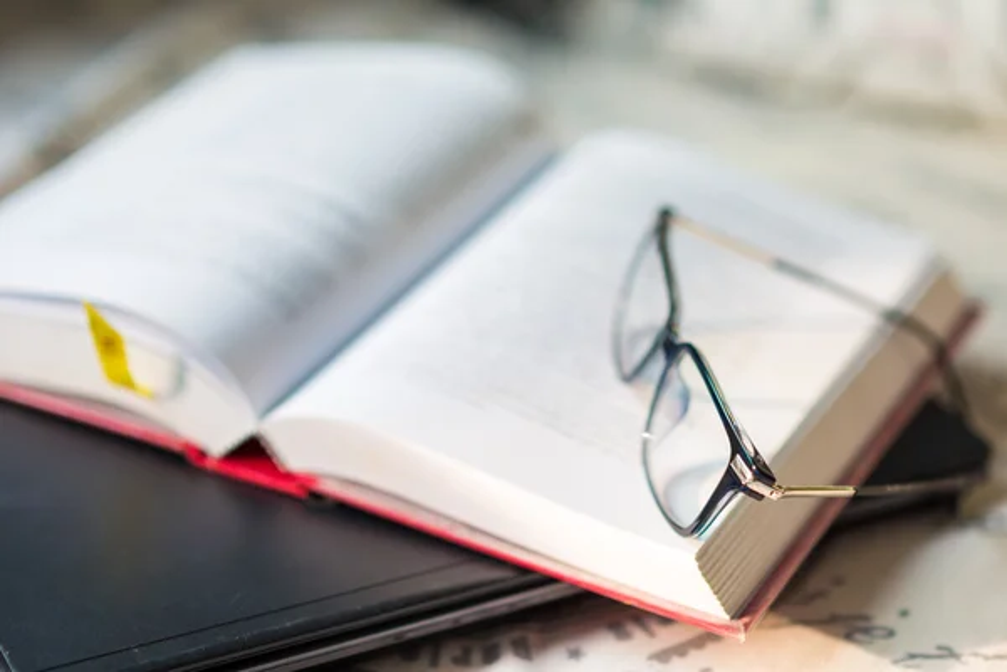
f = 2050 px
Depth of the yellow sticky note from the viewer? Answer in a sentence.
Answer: Along the camera's viewing axis, the yellow sticky note is 70.4 cm out.
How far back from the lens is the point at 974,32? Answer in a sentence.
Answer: Looking through the camera, the point at 974,32 is about 90.7 cm away.
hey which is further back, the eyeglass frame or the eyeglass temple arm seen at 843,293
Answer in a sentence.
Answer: Ranking the eyeglass frame and the eyeglass temple arm seen at 843,293 by depth, the farther comes out as the eyeglass temple arm.
